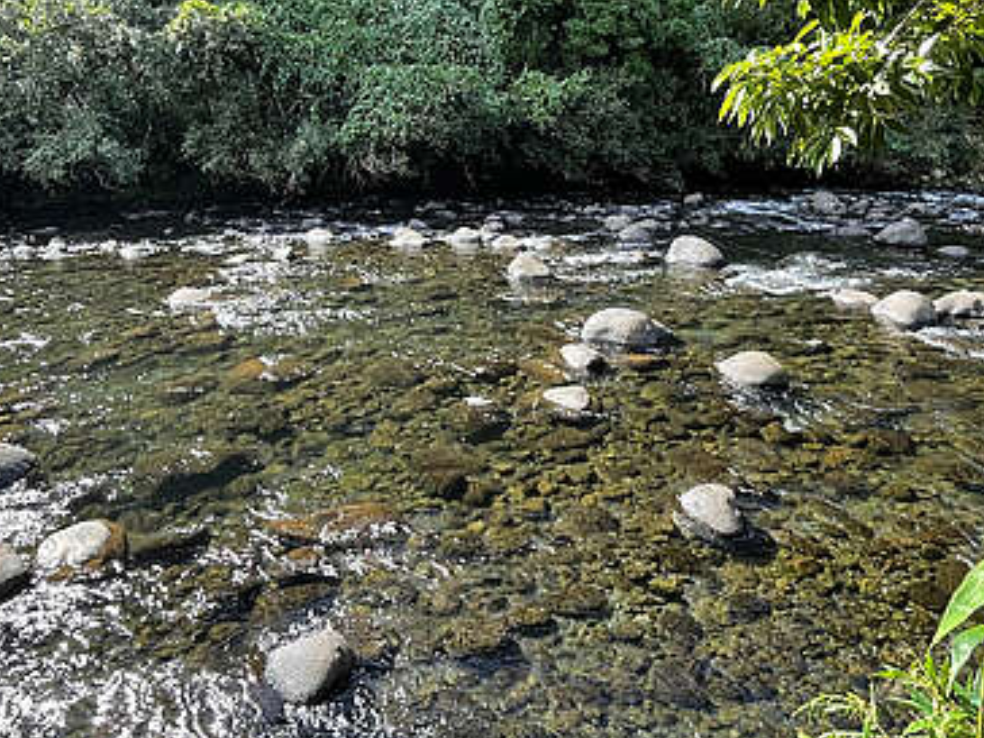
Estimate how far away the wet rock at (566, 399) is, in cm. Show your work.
Edges: (541, 401), (592, 401)
Actual span: about 34.7 cm
Span in pixels = 592 - 541 = 51 px
Focal length: about 760 px
Depth = focal length * actual span / span in pixels = 760 * 34.7 / 51 = 517.1 cm
